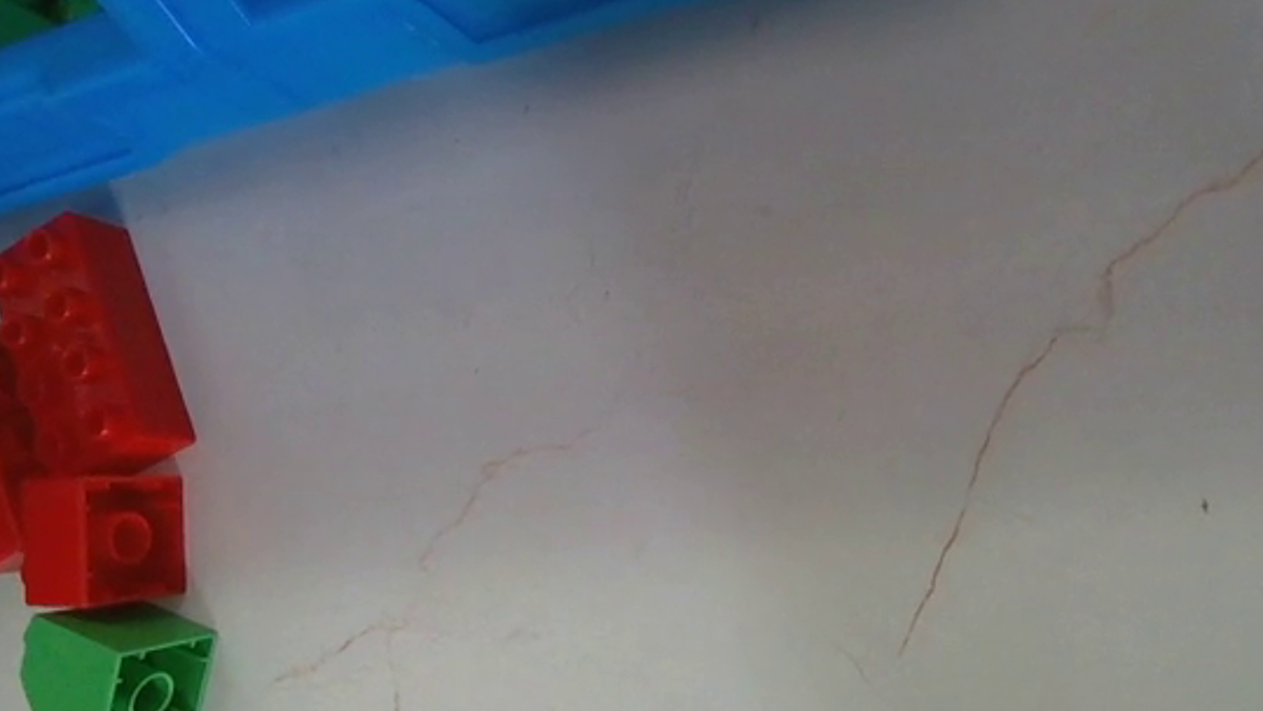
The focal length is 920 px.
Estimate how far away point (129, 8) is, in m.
0.167
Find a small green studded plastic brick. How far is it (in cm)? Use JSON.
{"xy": [113, 677], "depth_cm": 21.4}
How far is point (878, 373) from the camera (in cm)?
19.4
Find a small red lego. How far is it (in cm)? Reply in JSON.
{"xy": [104, 536], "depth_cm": 22.3}
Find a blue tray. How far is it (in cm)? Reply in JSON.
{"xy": [223, 29], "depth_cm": 17.1}
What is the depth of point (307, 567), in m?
0.235
